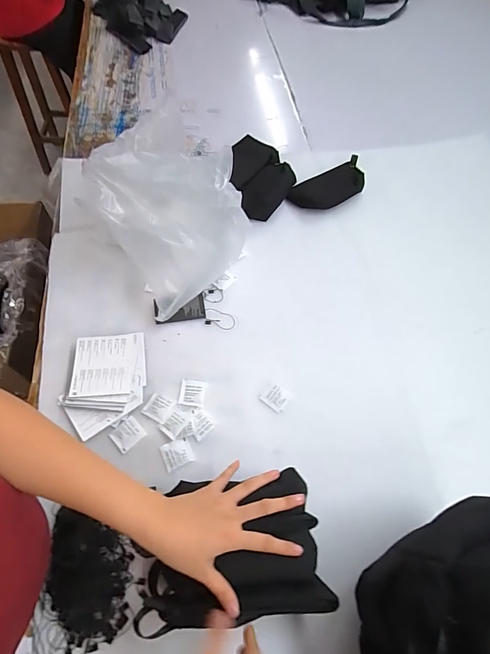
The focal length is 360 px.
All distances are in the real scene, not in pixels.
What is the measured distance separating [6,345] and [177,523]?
1.991 ft

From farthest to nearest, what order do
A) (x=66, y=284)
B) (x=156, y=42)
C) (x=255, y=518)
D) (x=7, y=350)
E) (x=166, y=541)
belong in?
1. (x=156, y=42)
2. (x=7, y=350)
3. (x=66, y=284)
4. (x=255, y=518)
5. (x=166, y=541)

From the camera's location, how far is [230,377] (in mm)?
608

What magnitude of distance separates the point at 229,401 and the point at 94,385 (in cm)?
20.9

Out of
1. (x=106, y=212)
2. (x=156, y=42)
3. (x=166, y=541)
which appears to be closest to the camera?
(x=166, y=541)

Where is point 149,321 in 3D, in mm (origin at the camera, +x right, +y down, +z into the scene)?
(-172, -11, 656)

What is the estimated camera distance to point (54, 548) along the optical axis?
17.78 inches

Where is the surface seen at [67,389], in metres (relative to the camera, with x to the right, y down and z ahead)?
(-0.275, 0.096, 0.562)

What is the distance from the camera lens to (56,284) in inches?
26.95

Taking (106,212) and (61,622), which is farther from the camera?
(106,212)

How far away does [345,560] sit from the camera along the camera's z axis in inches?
18.95

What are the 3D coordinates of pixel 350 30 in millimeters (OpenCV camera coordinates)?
(463, -1296, 1591)

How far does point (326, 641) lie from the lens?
45.3 centimetres

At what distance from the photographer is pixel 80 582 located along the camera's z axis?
0.442 metres

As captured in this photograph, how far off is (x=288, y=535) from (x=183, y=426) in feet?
0.691

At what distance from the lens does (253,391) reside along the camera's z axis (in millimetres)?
600

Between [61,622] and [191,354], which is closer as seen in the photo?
[61,622]

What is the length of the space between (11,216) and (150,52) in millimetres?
651

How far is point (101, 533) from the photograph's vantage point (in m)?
0.475

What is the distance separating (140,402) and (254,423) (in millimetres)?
183

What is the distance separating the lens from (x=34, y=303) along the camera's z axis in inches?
32.56

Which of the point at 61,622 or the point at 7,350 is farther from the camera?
the point at 7,350

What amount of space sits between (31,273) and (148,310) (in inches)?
15.31
